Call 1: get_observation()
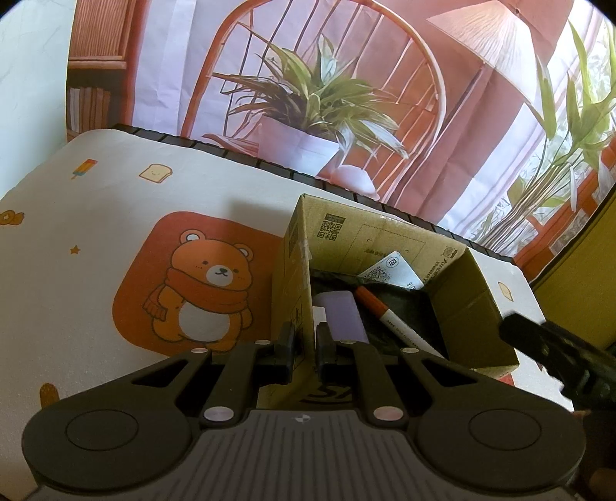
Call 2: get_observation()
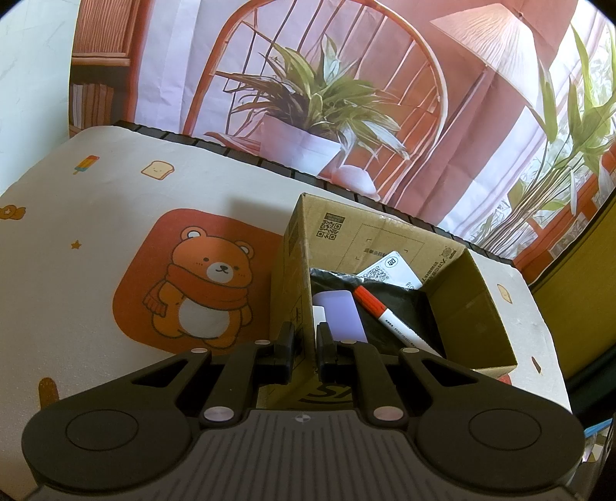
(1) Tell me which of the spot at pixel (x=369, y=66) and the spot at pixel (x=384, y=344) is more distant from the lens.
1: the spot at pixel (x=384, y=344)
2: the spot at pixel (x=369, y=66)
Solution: 2
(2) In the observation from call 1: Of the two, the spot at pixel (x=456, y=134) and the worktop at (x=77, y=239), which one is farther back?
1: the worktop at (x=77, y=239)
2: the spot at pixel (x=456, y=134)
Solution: 2
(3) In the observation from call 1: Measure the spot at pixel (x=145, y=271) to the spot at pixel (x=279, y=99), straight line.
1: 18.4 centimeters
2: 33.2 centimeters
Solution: 2
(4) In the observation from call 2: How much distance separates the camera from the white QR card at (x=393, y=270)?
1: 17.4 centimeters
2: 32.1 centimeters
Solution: 2
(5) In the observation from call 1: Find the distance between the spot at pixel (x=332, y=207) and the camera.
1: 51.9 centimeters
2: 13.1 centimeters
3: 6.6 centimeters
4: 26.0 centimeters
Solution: 4
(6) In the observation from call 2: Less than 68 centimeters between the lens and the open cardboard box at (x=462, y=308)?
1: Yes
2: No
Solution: 1
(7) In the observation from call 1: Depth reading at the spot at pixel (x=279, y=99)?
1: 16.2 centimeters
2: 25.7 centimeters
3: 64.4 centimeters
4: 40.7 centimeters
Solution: 4
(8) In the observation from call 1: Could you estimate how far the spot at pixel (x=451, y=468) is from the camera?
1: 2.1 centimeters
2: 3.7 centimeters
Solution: 2
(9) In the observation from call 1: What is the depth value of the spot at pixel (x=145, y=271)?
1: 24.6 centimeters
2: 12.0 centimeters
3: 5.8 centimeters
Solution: 1
